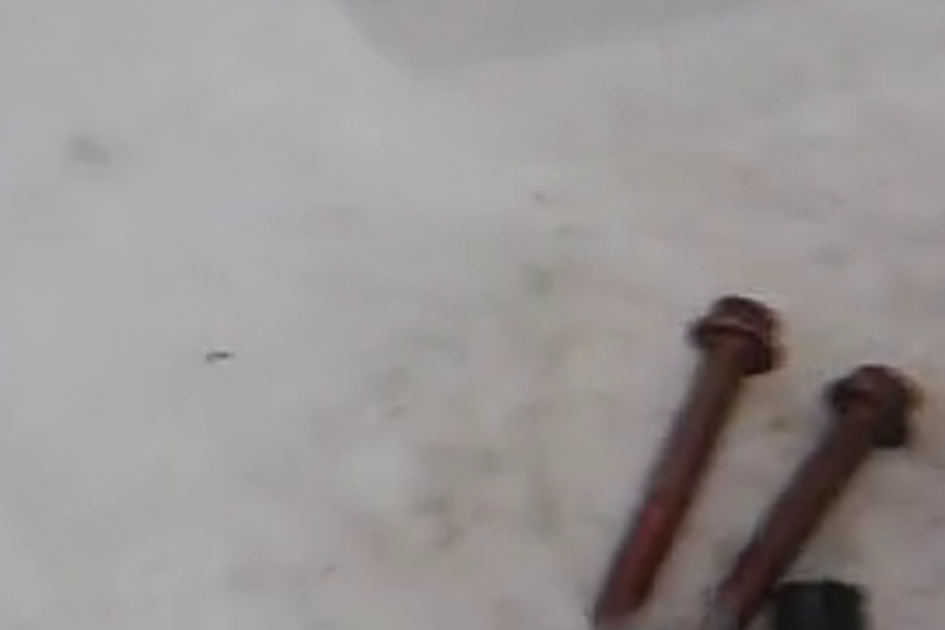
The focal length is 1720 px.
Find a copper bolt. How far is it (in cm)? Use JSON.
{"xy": [736, 337], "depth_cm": 36.1}
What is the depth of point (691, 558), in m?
0.35
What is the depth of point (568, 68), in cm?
39.7
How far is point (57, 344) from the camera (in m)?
0.34
